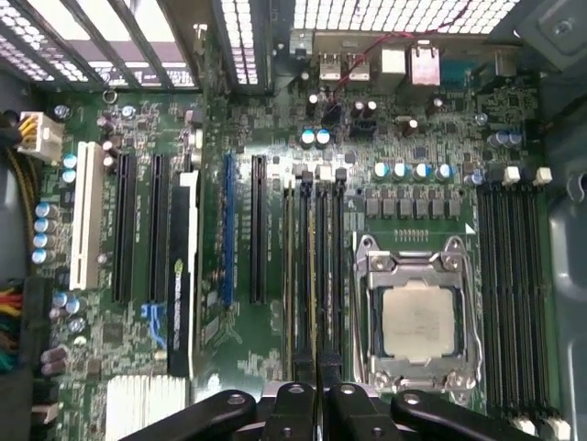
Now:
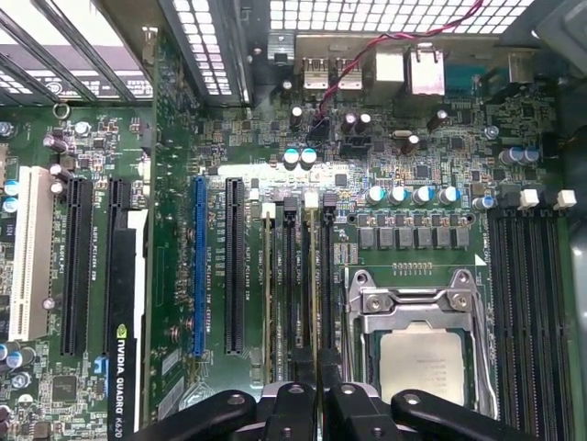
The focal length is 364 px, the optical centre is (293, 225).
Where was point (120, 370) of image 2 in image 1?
[177, 296]
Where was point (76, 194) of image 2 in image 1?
[124, 166]
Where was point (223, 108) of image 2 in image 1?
[249, 96]
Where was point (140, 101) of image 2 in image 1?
[177, 89]
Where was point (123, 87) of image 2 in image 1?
[165, 77]
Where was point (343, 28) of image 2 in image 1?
[354, 27]
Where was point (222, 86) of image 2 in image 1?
[250, 77]
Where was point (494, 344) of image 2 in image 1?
[481, 301]
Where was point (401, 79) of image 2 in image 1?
[403, 71]
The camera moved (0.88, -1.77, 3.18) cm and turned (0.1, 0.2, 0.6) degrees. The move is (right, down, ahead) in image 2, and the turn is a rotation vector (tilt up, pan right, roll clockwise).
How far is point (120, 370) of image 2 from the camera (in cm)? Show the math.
Same point in image 1: (177, 296)
Lens distortion: small
With the camera's turn undone = (177, 296) rotated by (-0.1, -0.2, -0.6) degrees = (176, 298)
Parallax in y = 298 - 370 = -72 px
Pixels from centre = 298 - 225 = 73 px
Depth = (focal length · move down - pixels from centre · move ahead) / parallax = (364 · (-1.77) - 73 · 3.18) / (-72) = (-644.28 - 232.14) / (-72) = -876.42 / (-72) = 12.2 cm
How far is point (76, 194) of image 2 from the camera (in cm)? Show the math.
Same point in image 1: (124, 166)
Lens distortion: small
With the camera's turn undone = (124, 166) rotated by (-0.1, -0.2, -0.6) degrees = (122, 168)
Parallax in x = 122 - 76 = 46 px
Pixels from centre = 122 - 293 = -171 px
Depth = (focal length · move right - pixels from centre · move ahead) / parallax = (364 · 0.88 - (-171) · 3.18) / 46 = (320.32 - (-543.78)) / 46 = 864.1 / 46 = 18.8 cm
